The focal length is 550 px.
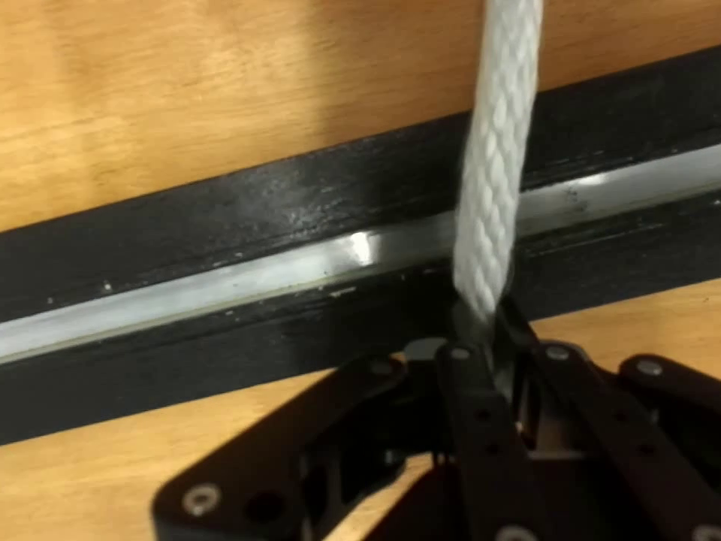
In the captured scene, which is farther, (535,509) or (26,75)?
(26,75)

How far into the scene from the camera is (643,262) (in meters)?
0.168

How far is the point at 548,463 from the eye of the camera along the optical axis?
0.306ft

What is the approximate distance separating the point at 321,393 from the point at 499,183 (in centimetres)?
7.4

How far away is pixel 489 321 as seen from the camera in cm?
15.5

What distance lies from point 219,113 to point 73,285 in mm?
87

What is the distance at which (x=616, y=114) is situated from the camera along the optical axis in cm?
16.1

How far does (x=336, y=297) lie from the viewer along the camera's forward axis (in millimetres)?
175

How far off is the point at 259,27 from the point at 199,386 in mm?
136

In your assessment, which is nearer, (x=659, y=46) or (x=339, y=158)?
(x=339, y=158)

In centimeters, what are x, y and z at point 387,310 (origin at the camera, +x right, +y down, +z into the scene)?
(0.9, 1.3, 17.5)

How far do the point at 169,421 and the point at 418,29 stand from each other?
195 millimetres

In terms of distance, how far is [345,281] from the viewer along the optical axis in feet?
0.573

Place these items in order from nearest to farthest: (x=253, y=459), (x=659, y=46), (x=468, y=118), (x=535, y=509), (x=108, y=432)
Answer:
(x=535, y=509), (x=253, y=459), (x=468, y=118), (x=659, y=46), (x=108, y=432)

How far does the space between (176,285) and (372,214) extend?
0.067m

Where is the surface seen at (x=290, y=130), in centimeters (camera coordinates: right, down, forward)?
(-2.8, -5.6, 22.1)

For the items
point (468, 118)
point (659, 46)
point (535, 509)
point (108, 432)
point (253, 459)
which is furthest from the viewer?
point (108, 432)

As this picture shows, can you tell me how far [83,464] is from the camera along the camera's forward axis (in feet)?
0.827

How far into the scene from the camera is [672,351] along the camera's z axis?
0.750 feet

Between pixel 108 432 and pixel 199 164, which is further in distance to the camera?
pixel 108 432

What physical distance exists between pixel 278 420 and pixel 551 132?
0.117 m

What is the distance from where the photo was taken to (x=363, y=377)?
0.116 meters

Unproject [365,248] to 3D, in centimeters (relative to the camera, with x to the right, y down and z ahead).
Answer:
(0.2, -0.7, 17.2)
